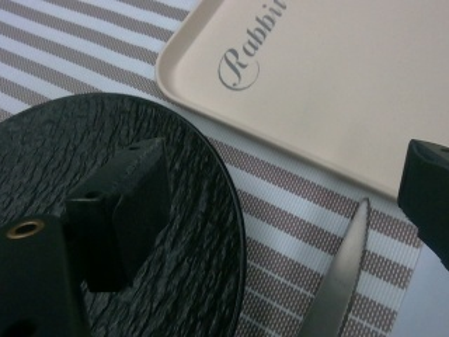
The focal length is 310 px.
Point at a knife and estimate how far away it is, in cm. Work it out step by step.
Position in the image: (329, 308)
Edges: (330, 266), (357, 279)
Size in pixels = √((357 - 330)² + (279 - 266)²) = 30 px
True size ≈ 1.5 cm
Distance = focal length × true size / size in pixels = 310 × 1.5 / 30 = 15.5 cm
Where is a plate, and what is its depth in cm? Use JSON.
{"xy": [32, 156], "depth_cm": 19.3}
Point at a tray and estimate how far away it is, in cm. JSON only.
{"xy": [343, 77], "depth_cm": 20.4}
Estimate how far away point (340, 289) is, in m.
0.157
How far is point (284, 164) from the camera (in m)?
0.188
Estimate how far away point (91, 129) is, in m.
0.194
